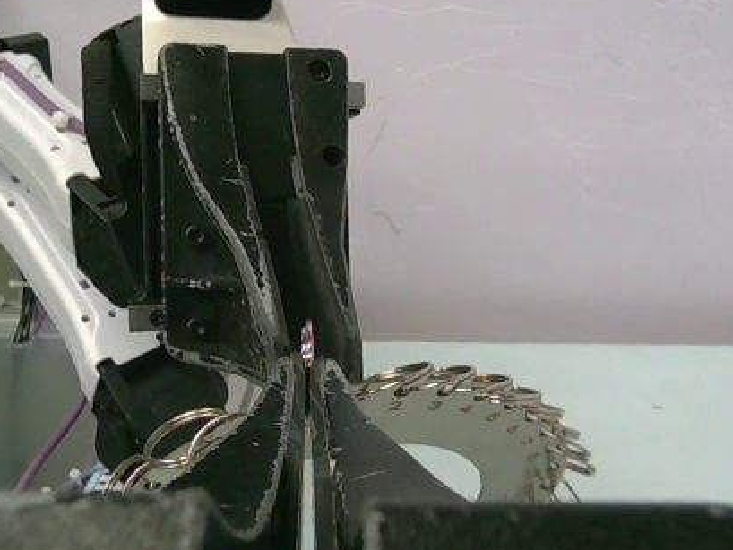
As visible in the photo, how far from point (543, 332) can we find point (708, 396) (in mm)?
186

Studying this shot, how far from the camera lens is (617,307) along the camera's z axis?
779mm

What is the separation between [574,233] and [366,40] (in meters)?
0.289

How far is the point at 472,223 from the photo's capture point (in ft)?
2.432

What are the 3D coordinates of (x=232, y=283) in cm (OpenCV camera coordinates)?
(-4.2, 0.3, 21.4)

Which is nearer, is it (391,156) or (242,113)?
(242,113)

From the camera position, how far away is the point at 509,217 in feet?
2.419

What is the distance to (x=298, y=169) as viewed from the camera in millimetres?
219

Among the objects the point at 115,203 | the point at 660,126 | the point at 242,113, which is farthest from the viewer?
the point at 660,126

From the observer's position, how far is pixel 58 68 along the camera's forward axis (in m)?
0.700

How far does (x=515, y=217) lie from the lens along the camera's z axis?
0.737 m

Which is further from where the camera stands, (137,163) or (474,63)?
(474,63)

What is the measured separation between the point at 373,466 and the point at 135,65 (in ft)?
0.831

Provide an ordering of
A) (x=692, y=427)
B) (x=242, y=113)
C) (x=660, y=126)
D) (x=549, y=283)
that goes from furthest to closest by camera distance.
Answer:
(x=549, y=283) → (x=660, y=126) → (x=692, y=427) → (x=242, y=113)

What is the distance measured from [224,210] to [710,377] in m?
0.619

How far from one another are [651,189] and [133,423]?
54.4 centimetres

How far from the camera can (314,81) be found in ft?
0.768

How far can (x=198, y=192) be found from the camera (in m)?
0.208

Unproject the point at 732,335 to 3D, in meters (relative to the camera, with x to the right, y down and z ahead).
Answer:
(0.396, 0.067, 0.786)

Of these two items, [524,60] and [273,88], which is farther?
[524,60]

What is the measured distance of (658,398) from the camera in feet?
2.163

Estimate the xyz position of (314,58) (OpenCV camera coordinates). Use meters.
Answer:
(-0.018, -0.073, 0.236)

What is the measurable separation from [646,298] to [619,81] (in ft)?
0.777
